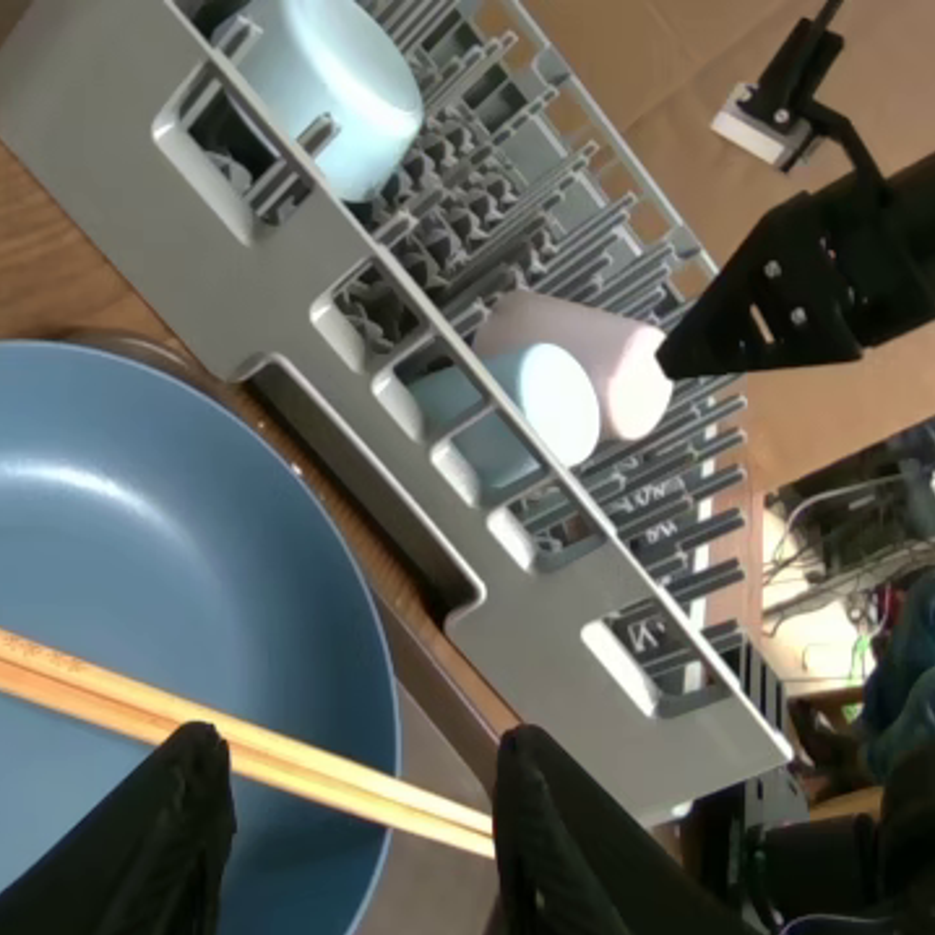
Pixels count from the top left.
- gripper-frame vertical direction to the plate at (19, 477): down
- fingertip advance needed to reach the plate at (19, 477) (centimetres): 17.7
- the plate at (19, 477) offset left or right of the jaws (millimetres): left: 111
